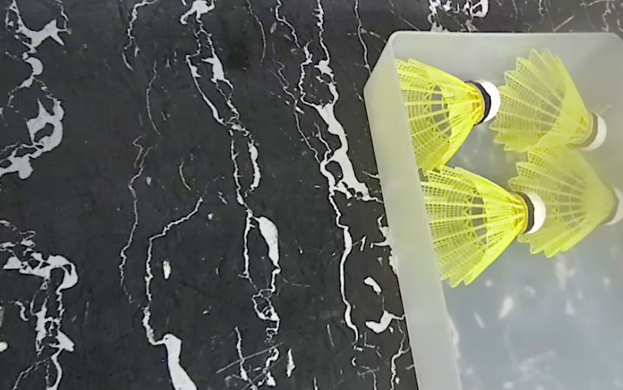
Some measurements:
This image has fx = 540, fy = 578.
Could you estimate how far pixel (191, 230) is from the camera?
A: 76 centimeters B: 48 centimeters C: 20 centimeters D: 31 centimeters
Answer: D: 31 centimeters
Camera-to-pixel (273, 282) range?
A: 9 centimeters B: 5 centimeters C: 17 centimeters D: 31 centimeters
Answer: D: 31 centimeters
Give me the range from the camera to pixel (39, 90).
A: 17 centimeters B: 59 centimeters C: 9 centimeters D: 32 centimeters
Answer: D: 32 centimeters
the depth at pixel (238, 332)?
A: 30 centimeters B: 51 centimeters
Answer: A: 30 centimeters
